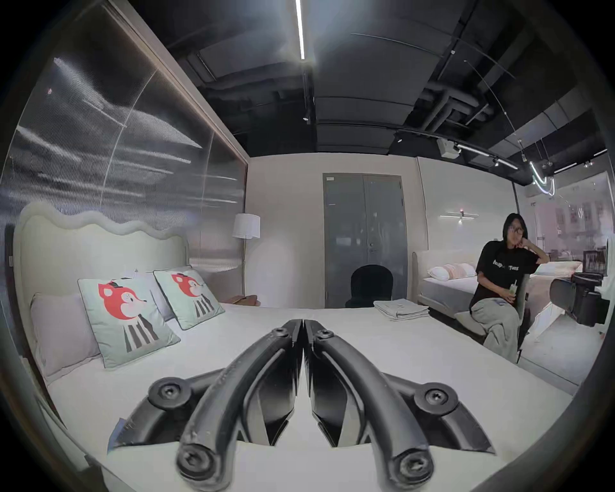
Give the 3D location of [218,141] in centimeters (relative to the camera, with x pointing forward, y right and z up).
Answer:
(203.0, -122.1, 143.9)

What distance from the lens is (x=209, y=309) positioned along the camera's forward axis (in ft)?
3.395

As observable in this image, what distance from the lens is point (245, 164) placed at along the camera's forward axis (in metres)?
2.975

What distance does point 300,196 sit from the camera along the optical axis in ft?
9.786

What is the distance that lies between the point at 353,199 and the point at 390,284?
1.631 meters

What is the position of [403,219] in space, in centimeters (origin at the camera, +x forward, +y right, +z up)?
(285.4, 165.5, 46.2)

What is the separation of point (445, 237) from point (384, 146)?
1.990m

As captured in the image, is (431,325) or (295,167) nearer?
(431,325)

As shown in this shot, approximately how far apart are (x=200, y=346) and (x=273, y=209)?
2574mm

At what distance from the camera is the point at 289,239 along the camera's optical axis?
293.6cm

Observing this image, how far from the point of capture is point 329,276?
113.17 inches

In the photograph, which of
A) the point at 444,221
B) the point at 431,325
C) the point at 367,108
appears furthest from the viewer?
the point at 444,221

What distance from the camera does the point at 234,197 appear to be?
2640 mm

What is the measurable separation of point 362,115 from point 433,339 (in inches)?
102.84

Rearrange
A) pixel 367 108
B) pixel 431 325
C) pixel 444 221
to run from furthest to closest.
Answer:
pixel 444 221 → pixel 367 108 → pixel 431 325

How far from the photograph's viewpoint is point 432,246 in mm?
2779

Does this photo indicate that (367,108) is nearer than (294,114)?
Yes

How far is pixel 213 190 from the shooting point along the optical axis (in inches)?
80.19

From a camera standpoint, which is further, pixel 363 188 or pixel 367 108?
pixel 363 188

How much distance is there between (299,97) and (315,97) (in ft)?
3.634

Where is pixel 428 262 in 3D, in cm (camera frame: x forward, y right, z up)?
(258.1, 198.7, -26.8)

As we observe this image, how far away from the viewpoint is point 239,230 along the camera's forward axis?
2196mm

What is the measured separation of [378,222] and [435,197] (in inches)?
51.94
